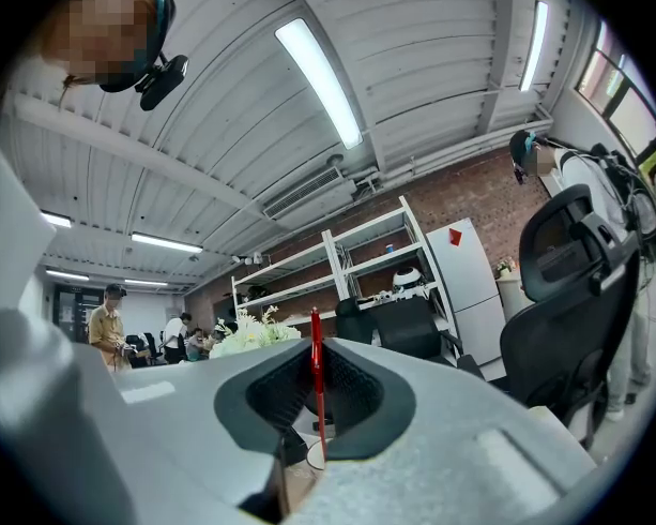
Which one is more distant from the lens: the spot at pixel [298, 192] or the spot at pixel [319, 114]?
the spot at pixel [298, 192]
How far is it from the spot at pixel [392, 216] over to the spot at pixel [319, 192]?
3.5 ft
Which is the far one, the spot at pixel [244, 241] or the spot at pixel [385, 287]?
the spot at pixel [244, 241]
Does the spot at pixel [435, 222] lie farther from the camera than the spot at pixel [392, 216]? (Y/N)
Y
Depth of the spot at pixel [319, 192] from the viewer?
7.0 ft
